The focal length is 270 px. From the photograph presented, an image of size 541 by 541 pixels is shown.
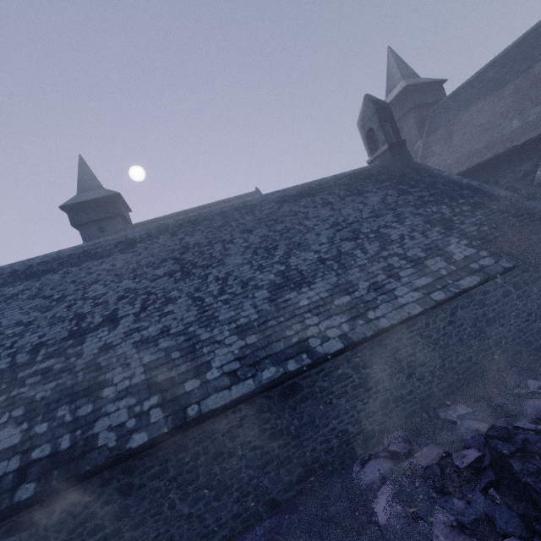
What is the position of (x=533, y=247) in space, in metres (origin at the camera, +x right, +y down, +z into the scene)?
(8.78, -0.78, 9.02)

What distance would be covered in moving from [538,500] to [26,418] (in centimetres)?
978

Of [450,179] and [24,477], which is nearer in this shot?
[24,477]

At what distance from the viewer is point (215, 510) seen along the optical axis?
5.94 m

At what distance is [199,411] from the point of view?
5957 mm

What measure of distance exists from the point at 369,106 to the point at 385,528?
17894mm

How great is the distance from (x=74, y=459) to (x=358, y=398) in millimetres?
6469

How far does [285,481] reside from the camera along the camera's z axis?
6.39 meters

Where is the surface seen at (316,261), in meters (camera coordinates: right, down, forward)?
(1.62, -0.31, 9.52)

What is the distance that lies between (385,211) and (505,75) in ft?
44.7

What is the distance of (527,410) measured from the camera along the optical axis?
621 centimetres

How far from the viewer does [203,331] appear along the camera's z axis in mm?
7578

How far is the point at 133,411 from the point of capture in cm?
607

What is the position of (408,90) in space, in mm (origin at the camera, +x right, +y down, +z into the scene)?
(10969, -14324, 21469)

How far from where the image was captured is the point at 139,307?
27.9 feet

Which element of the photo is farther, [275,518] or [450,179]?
[450,179]

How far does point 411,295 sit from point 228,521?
24.1ft

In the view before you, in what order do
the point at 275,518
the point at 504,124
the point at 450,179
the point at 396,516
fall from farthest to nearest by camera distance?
the point at 504,124
the point at 450,179
the point at 275,518
the point at 396,516

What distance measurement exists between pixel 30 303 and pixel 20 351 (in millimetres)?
2225

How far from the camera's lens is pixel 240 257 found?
10023mm

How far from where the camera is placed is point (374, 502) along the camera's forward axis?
5.59 meters

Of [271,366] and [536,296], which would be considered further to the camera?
[536,296]

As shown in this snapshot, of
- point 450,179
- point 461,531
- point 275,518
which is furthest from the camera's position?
point 450,179
